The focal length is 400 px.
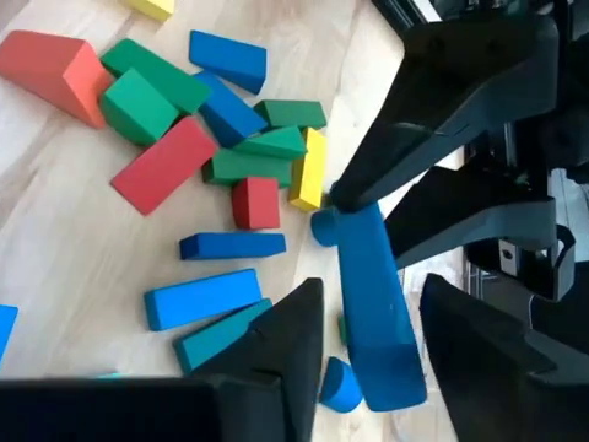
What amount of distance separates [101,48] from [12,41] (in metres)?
0.048

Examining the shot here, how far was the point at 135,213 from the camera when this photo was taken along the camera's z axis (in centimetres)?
25.9

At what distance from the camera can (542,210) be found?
5.96 inches

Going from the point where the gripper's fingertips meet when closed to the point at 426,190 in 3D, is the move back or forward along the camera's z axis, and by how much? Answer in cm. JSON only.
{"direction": "forward", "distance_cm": 6.7}

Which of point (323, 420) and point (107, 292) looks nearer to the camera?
point (107, 292)

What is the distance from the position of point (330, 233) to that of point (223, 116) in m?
0.135

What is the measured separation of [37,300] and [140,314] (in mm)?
53

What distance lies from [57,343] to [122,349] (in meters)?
0.033

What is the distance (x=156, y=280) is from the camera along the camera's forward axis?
10.18 inches

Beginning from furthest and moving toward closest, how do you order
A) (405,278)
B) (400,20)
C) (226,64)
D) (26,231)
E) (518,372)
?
(400,20), (405,278), (226,64), (26,231), (518,372)

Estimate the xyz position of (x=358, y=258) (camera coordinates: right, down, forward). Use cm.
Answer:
(1.8, 1.1, 11.1)

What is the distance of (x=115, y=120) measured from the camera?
0.253 meters

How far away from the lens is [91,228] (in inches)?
9.44

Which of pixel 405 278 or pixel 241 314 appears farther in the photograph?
pixel 405 278

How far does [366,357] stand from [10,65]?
9.47 inches

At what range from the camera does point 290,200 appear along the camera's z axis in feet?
1.135

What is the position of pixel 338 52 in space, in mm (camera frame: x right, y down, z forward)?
(51, -194, 457)

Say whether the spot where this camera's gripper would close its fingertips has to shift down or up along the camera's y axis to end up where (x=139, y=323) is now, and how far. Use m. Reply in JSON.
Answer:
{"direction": "down", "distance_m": 0.042}

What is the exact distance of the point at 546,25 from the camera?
114mm

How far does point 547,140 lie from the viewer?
152 mm

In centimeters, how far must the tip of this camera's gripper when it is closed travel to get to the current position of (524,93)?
8.1

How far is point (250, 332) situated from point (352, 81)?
1.446 feet

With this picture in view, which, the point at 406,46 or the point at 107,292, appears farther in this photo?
the point at 107,292

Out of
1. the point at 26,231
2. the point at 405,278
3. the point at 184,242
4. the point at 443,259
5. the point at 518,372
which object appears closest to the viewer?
the point at 518,372

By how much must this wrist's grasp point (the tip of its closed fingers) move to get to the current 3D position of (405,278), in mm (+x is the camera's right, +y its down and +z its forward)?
(107, 47, 342)

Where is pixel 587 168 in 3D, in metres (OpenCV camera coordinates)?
(0.121, -0.022, 0.153)

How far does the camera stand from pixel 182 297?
25.2 centimetres
